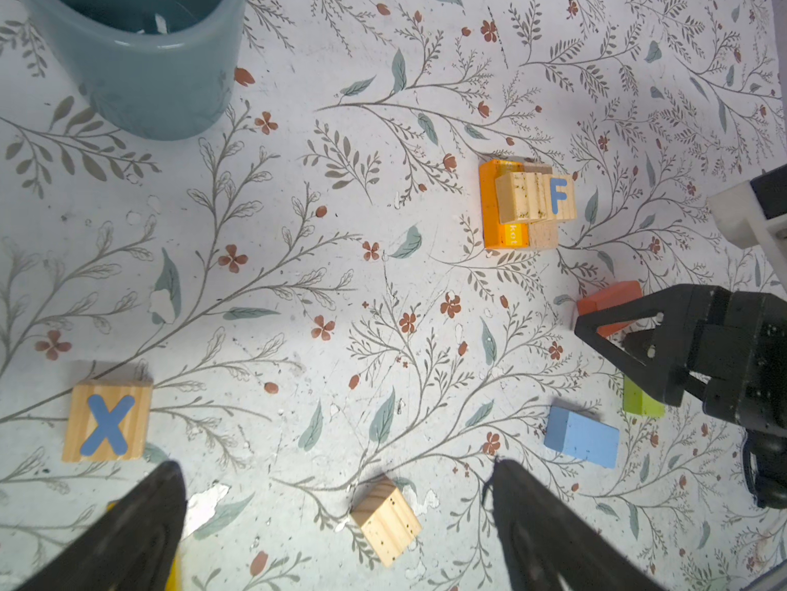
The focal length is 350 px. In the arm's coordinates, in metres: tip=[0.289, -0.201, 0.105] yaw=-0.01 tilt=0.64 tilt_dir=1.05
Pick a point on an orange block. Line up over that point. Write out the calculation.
Orange block: at (502, 236)
Spot straight below the gripper: (273, 398)
Error right in the image ≈ 0.157 m
Error up in the image ≈ 0.095 m
Image right, in the arm's axes = (cos(yaw), sin(yaw)) = (cos(-0.01), sin(-0.01)) = (1.000, -0.010)
Image up, in the arm's axes = (-sin(yaw), cos(yaw)) = (0.010, 1.000)
Move = error right * image right + error up * image up = 0.157 * (1.000, -0.010) + 0.095 * (0.010, 1.000) = (0.158, 0.093) m
Goal = tip + move = (0.289, -0.201) + (0.158, 0.093) = (0.447, -0.108) m
Length of the move = sqrt(0.158^2 + 0.093^2) = 0.183 m
Lined up before moving (within 0.02 m)? 0.183 >= 0.02, so no
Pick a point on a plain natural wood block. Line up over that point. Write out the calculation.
Plain natural wood block: at (387, 520)
Spot straight below the gripper: (273, 398)
Error right in the image ≈ 0.064 m
Error up in the image ≈ -0.065 m
Image right, in the arm's axes = (cos(yaw), sin(yaw)) = (cos(-0.01), sin(-0.01)) = (1.000, -0.010)
Image up, in the arm's axes = (-sin(yaw), cos(yaw)) = (0.010, 1.000)
Move = error right * image right + error up * image up = 0.064 * (1.000, -0.010) + (-0.065) * (0.010, 1.000) = (0.063, -0.066) m
Goal = tip + move = (0.289, -0.201) + (0.063, -0.066) = (0.352, -0.267) m
Length of the move = sqrt(0.063^2 + (-0.066)^2) = 0.091 m
Lined up before moving (within 0.02 m)? 0.091 >= 0.02, so no
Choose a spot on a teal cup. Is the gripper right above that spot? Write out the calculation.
Teal cup: at (144, 39)
Spot straight below the gripper: (273, 398)
Error right in the image ≈ -0.056 m
Error up in the image ≈ 0.125 m
Image right, in the arm's axes = (cos(yaw), sin(yaw)) = (cos(-0.01), sin(-0.01)) = (1.000, -0.010)
Image up, in the arm's axes = (-sin(yaw), cos(yaw)) = (0.010, 1.000)
Move = error right * image right + error up * image up = -0.056 * (1.000, -0.010) + 0.125 * (0.010, 1.000) = (-0.055, 0.126) m
Goal = tip + move = (0.289, -0.201) + (-0.055, 0.126) = (0.234, -0.075) m
Length of the move = sqrt((-0.055)^2 + 0.126^2) = 0.137 m
Lined up (within 0.02 m)? 0.137 >= 0.02, so no
